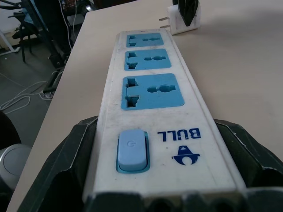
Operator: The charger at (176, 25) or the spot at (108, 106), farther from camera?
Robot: The charger at (176, 25).
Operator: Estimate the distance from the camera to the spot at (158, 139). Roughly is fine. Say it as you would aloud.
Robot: Seven centimetres.
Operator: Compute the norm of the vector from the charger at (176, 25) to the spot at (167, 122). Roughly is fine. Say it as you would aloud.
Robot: Twenty-two centimetres.
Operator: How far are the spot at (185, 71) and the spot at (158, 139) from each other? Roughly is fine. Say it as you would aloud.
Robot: Six centimetres.
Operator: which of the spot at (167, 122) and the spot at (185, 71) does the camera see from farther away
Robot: The spot at (185, 71).
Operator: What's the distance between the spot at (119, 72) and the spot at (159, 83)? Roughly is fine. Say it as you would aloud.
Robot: Three centimetres.
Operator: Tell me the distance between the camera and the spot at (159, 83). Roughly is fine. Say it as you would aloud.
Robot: Ten centimetres.
